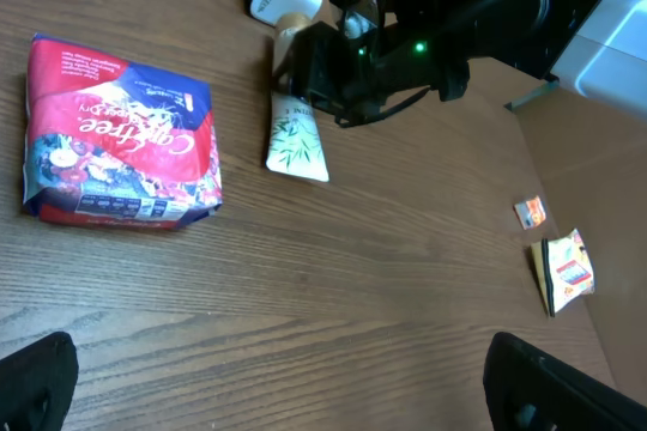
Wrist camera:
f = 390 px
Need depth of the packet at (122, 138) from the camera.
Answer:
About 26.1 cm.
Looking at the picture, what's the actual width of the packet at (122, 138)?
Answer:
12.9 cm, roughly.
